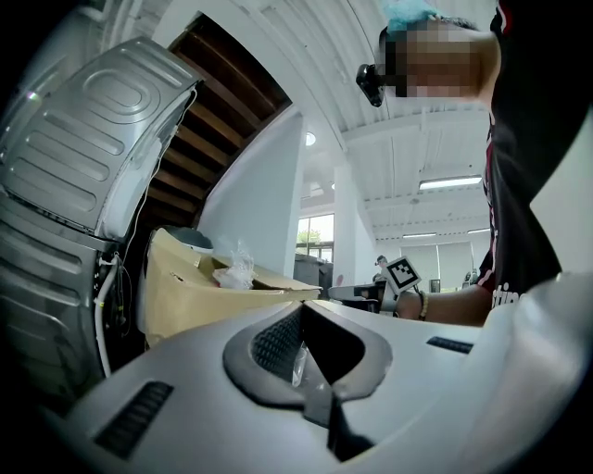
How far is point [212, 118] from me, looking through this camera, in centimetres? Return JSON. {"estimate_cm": 101.5}
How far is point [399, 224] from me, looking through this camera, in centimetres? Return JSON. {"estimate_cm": 399.0}
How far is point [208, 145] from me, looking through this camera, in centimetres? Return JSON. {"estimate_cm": 120.8}
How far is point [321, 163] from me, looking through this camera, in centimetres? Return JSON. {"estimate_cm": 221.0}
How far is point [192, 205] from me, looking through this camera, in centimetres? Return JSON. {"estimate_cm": 164.3}
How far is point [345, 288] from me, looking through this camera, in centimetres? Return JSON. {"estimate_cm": 27.5}
